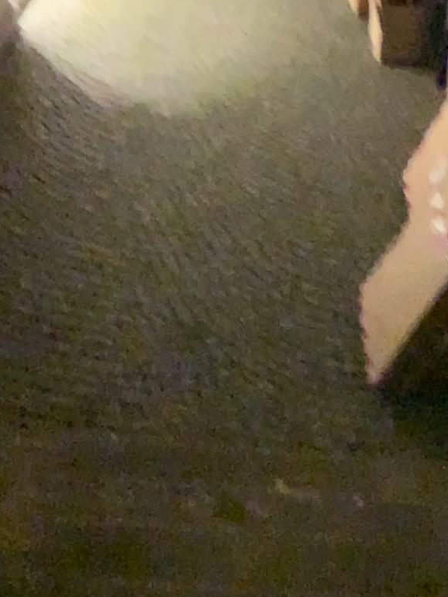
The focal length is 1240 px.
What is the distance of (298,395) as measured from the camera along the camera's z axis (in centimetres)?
461

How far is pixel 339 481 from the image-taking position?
401 cm

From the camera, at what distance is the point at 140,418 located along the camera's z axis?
14.3 ft

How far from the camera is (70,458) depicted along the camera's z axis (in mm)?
4025

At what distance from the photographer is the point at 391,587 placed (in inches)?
128

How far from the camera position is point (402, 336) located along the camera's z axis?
443 centimetres
